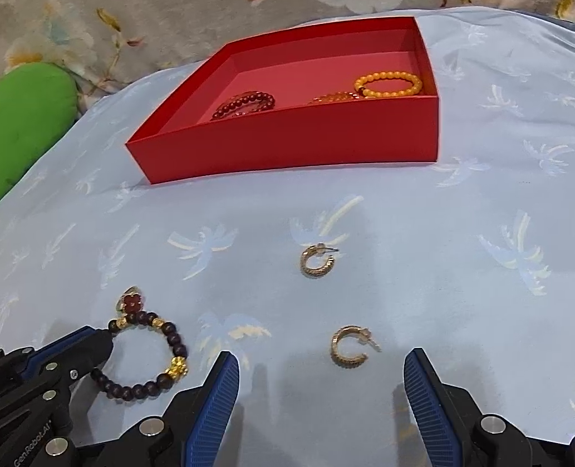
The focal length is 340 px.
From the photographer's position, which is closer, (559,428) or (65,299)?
(559,428)

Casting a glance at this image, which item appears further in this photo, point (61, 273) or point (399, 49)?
point (399, 49)

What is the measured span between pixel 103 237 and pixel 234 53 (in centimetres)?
29.7

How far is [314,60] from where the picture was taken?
398 mm

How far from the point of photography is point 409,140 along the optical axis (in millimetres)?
206

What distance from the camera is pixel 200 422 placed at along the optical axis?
0.253 ft

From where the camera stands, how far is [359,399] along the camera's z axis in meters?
0.12

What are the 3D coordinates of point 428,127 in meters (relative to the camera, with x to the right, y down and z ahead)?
(0.085, -0.068, 0.194)

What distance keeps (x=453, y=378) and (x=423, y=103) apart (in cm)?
15.2

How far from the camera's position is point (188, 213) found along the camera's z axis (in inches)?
9.45

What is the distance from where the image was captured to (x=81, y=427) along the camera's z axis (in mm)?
147

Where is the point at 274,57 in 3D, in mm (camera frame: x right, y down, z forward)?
(-21, -230, 409)

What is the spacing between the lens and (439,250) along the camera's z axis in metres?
0.16

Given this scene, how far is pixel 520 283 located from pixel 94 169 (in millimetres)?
420

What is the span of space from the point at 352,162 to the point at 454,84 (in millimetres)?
162

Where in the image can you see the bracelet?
[152, 360]

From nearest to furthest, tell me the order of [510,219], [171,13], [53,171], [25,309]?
[510,219] < [25,309] < [53,171] < [171,13]

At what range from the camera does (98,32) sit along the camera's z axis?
52.0cm
